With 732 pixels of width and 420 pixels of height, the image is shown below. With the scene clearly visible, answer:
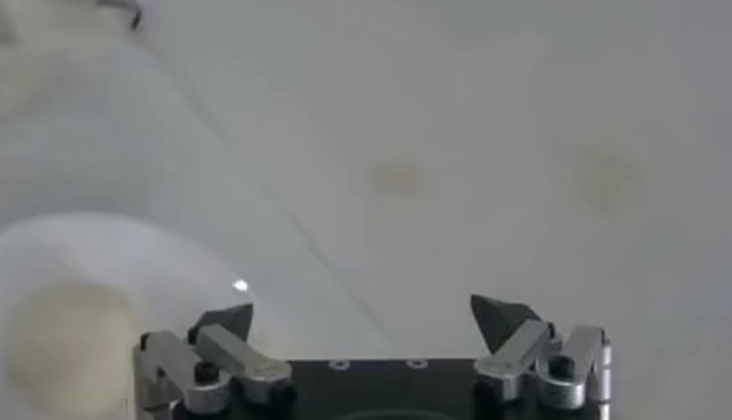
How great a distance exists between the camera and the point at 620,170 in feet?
1.99

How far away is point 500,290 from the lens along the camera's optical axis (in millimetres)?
662

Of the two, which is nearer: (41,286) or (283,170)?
(41,286)

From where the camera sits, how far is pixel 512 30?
1.914ft

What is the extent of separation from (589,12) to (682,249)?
28.4 cm

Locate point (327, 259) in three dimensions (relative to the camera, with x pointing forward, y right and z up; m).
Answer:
(0.681, -0.049, -0.061)

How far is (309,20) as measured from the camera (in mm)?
616

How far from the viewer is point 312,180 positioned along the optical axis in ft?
2.16

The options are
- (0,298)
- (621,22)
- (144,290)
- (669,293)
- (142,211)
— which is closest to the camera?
(0,298)

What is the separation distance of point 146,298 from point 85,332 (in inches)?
2.12

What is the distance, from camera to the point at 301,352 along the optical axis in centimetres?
52.5

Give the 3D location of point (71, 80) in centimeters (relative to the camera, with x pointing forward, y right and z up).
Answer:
(55.1, -31.4, 13.7)

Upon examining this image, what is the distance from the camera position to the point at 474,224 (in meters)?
0.65

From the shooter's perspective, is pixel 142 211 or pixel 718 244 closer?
pixel 142 211

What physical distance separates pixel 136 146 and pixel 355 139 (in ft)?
0.81

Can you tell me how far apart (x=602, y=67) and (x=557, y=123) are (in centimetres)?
7.3

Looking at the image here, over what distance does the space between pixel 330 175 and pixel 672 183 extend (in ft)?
1.25

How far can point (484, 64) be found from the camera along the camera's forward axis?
0.60 m

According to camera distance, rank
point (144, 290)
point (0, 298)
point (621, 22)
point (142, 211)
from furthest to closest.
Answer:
1. point (621, 22)
2. point (142, 211)
3. point (144, 290)
4. point (0, 298)

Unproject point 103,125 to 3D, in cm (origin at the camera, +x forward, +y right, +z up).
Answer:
(54.8, -27.6, 8.9)

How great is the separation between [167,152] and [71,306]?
0.951ft

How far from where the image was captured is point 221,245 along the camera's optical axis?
553mm

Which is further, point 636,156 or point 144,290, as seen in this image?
point 636,156
